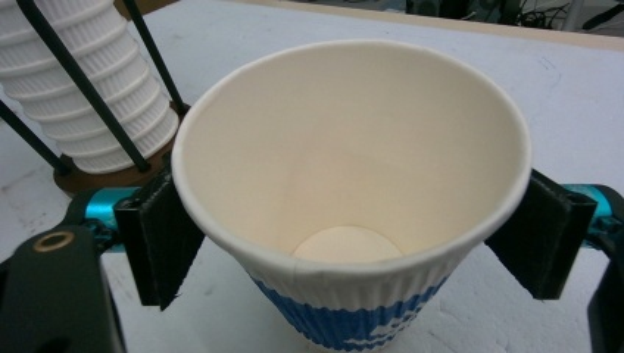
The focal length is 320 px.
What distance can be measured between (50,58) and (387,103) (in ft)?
0.56

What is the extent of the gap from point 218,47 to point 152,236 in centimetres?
35.6

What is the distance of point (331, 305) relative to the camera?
6.1 cm

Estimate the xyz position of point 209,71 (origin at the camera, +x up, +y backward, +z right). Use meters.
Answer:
(0.109, -0.330, -0.105)

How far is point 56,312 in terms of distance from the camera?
44 millimetres

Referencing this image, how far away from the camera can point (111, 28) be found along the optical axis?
0.18 m

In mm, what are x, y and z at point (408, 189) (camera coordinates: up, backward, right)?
(-4, -111, 34)

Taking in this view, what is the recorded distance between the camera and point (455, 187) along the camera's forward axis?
90mm

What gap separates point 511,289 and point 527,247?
0.06 meters

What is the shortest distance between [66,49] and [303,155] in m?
0.13

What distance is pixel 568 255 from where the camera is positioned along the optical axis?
0.228ft

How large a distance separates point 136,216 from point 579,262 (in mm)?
161

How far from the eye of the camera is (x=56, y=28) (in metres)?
0.15

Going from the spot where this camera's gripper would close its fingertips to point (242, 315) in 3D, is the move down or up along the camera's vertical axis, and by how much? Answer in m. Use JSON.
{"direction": "down", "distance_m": 0.052}

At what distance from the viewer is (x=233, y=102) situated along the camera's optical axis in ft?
0.29

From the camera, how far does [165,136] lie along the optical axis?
221 mm

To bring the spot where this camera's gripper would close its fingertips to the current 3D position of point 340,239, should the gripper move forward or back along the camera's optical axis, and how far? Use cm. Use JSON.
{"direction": "forward", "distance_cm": 2.9}

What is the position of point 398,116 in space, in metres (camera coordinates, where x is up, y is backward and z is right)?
(0.019, -0.101, 0.027)

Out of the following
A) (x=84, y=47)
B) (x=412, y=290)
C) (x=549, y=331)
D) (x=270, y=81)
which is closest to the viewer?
(x=412, y=290)

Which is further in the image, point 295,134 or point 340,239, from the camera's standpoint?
point 340,239

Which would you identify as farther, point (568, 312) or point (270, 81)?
point (568, 312)

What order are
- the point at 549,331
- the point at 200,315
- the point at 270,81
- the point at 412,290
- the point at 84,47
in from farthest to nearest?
the point at 84,47, the point at 200,315, the point at 549,331, the point at 270,81, the point at 412,290

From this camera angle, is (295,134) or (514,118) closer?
(514,118)

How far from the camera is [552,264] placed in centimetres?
7.1

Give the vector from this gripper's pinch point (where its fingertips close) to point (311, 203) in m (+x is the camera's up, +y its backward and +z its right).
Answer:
(-0.003, -0.018, -0.009)

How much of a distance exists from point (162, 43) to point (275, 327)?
1.360 ft

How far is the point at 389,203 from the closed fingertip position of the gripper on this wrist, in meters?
0.02
